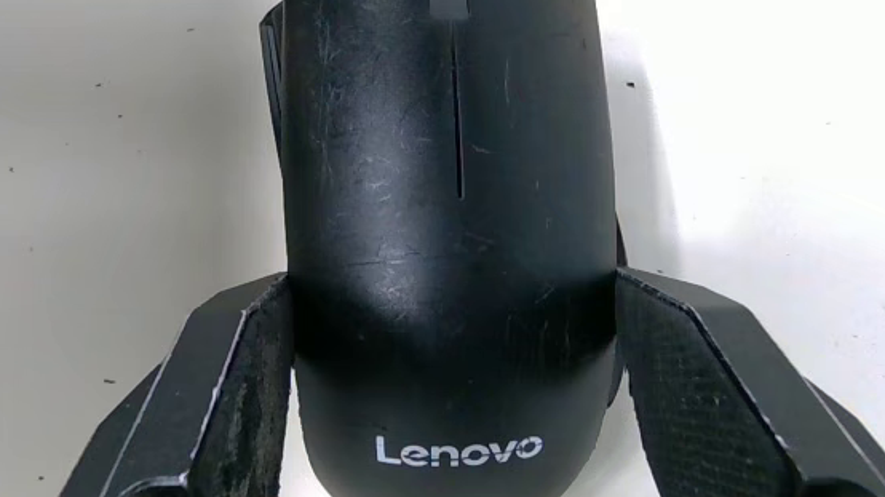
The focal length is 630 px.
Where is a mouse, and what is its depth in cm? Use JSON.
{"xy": [440, 96], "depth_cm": 9.1}
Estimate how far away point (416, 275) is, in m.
0.088
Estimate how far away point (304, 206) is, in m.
0.098
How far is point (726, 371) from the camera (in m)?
0.064
